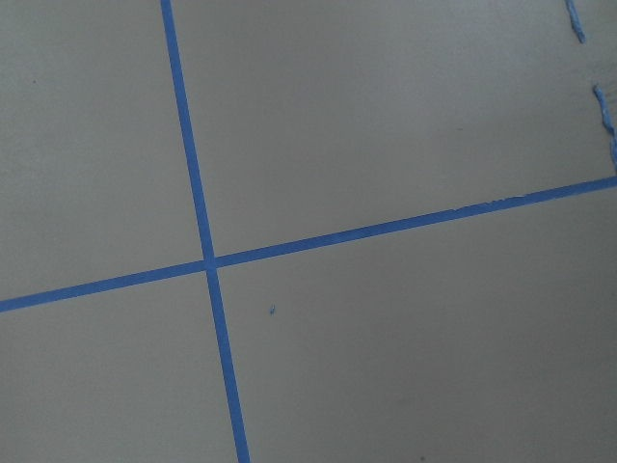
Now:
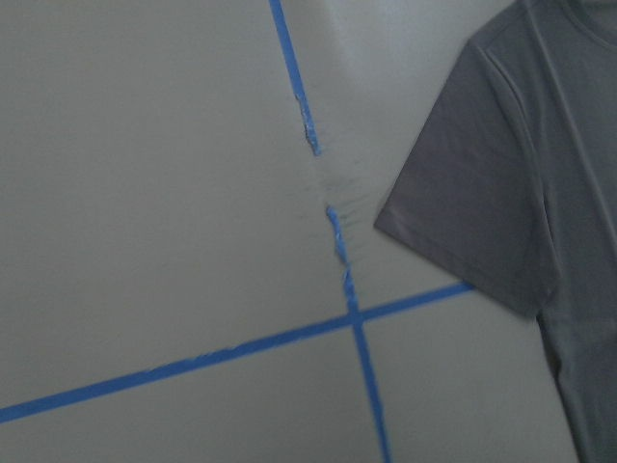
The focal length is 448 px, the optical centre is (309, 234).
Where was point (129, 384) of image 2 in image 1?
[441, 219]
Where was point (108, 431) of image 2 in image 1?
[427, 254]
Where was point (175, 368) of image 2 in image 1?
[476, 210]
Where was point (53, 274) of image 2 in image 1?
[380, 134]
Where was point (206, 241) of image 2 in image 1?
[495, 112]
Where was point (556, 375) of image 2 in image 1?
out of view
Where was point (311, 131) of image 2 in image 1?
[577, 22]
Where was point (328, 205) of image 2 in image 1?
[594, 85]
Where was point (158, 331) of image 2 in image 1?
[461, 180]
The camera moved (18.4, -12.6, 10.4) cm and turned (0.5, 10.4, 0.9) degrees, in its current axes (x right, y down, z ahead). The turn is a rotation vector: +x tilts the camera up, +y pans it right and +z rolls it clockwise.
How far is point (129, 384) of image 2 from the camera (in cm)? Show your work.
In image 1: (441, 219)
Lens distortion: small
With the camera's turn undone = (441, 219) rotated by (-0.5, -10.4, -0.9) degrees = (356, 222)
Parallax in x = 356 - 129 = 227 px
Pixels from centre = 356 - 309 = 47 px
Depth = (focal length · move right - pixels from centre · move ahead) / parallax = (448 · 18.4 - 47 · 10.4) / 227 = (8243.2 - 488.8) / 227 = 7754.4 / 227 = 34.2 cm
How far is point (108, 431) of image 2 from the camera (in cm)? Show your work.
In image 1: (427, 254)
Lens distortion: small
With the camera's turn undone = (427, 254) rotated by (-0.5, -10.4, -0.9) degrees = (343, 256)
Parallax in x = 343 - 108 = 235 px
Pixels from centre = 343 - 309 = 34 px
Depth = (focal length · move right - pixels from centre · move ahead) / parallax = (448 · 18.4 - 34 · 10.4) / 235 = (8243.2 - 353.6) / 235 = 7889.6 / 235 = 33.6 cm
